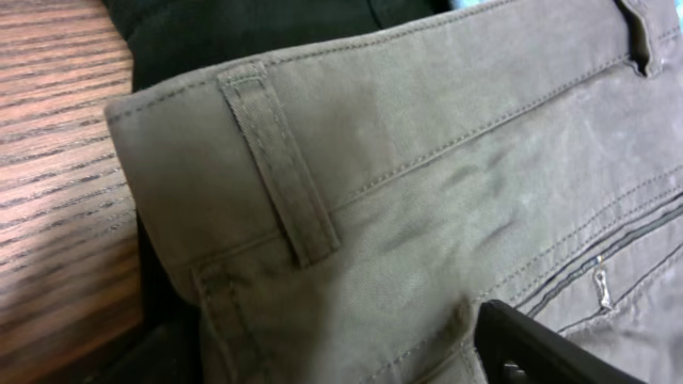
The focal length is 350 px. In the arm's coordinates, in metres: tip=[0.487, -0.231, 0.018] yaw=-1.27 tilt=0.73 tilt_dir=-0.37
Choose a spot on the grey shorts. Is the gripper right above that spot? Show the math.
Grey shorts: pixel (395, 175)
Spot straight below the gripper: (337, 317)
Gap right in the image ≈ 0.012 m
Gap up in the image ≈ 0.038 m
Image right, in the arm's axes = (cos(yaw), sin(yaw)) = (cos(-1.27), sin(-1.27)) = (0.296, -0.955)
Image up, in the arm's axes = (-sin(yaw), cos(yaw)) = (0.955, 0.296)
Move = gap right × image right + gap up × image up = 0.012 × (0.296, -0.955) + 0.038 × (0.955, 0.296) = (0.040, 0.000) m
Goal = tip + move = (0.487, -0.231) + (0.040, 0.000) = (0.527, -0.231) m
Distance to move = √(0.040² + 0.000²) = 0.040 m
Lined up (within 0.02 m)? 0.040 ≥ 0.02, so no
